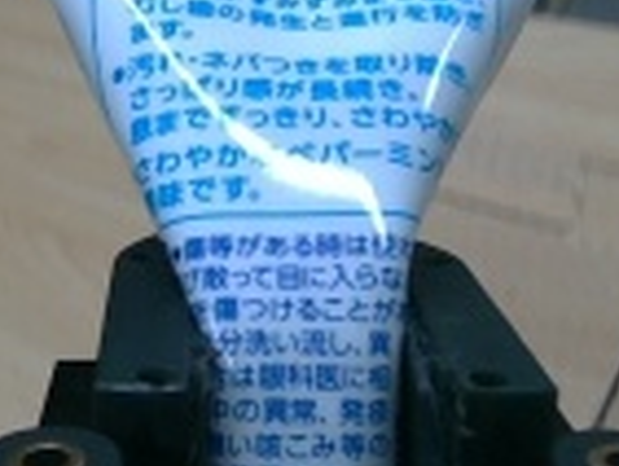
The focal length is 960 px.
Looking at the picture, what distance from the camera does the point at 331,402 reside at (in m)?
0.086

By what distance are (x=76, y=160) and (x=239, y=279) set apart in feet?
1.302

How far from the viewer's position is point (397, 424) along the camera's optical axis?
0.088m

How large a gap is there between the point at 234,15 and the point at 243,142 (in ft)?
0.043

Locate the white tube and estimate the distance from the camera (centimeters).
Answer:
(283, 81), 9.1 centimeters

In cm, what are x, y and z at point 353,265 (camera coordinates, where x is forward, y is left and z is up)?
(8.8, -0.4, -0.3)

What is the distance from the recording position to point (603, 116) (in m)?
0.442

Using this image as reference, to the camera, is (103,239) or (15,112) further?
(15,112)

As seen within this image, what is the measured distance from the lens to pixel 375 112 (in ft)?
0.300

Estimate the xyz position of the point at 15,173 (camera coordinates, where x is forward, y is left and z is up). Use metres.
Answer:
(0.465, 0.148, 0.030)

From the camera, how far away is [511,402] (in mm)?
75

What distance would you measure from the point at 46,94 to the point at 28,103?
0.44 inches

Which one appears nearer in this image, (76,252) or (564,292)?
(564,292)

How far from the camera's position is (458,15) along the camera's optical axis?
0.314 ft

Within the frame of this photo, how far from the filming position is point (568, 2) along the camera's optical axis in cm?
153.6

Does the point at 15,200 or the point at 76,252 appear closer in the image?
the point at 76,252

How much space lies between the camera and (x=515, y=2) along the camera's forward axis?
0.099m
